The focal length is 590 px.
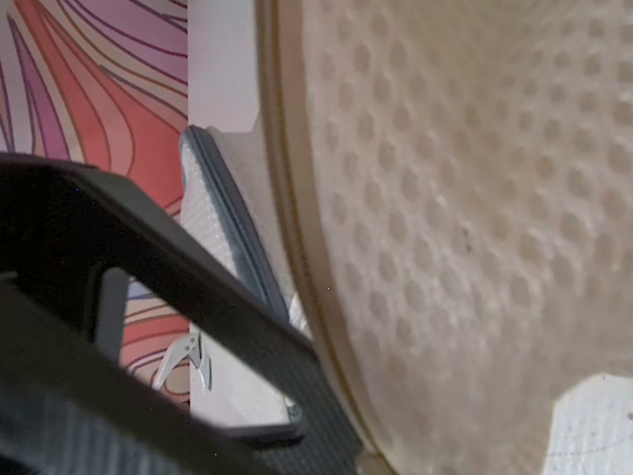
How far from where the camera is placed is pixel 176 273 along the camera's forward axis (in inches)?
5.01

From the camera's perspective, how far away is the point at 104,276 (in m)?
0.14

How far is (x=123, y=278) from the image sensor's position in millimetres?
144

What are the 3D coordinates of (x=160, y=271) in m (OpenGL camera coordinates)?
(-0.032, -0.007, -0.129)

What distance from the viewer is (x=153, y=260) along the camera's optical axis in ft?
0.42

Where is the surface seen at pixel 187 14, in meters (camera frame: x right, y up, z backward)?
(-0.138, 0.230, -0.670)

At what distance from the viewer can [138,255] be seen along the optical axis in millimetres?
130

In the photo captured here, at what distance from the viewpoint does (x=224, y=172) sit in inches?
9.68

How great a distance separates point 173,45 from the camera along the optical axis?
68.7cm

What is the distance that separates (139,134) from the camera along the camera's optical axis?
694 mm

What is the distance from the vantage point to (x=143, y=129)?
27.31 inches
